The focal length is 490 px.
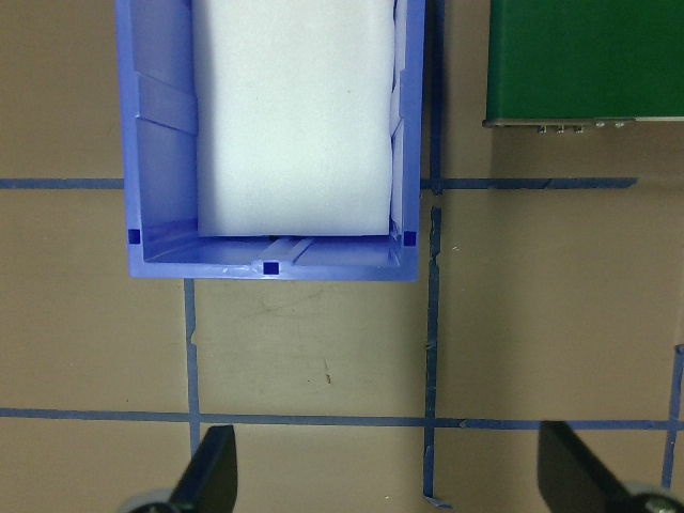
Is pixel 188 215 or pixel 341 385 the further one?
pixel 341 385

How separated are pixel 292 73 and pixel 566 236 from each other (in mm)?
289

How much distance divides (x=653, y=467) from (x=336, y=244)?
38.8 cm

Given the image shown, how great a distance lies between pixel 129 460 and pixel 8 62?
41.0 centimetres

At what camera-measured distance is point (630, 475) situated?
49.2cm

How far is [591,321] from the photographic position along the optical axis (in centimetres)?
47.0

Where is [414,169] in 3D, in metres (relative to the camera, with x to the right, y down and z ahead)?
(0.045, -0.058, 0.327)

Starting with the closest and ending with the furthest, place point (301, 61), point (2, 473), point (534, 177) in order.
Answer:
point (301, 61) → point (534, 177) → point (2, 473)

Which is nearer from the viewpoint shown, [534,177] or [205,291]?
[534,177]

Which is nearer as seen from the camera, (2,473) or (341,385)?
(341,385)

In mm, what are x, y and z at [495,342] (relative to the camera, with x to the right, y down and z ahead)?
(144, 83, 478)

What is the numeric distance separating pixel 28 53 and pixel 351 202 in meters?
0.334

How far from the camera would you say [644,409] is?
1.578 ft

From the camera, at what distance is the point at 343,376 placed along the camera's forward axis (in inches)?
19.33

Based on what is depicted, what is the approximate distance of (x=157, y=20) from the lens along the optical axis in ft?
1.176

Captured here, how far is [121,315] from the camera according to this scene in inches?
19.42

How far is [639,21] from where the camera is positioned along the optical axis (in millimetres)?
364

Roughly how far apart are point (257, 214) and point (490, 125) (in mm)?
208

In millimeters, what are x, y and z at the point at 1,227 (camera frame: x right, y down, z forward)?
(-340, -30, 486)

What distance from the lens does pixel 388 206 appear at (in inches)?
16.95

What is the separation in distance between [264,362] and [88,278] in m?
0.193

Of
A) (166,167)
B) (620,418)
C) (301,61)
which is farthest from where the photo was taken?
(620,418)

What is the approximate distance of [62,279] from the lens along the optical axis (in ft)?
1.610
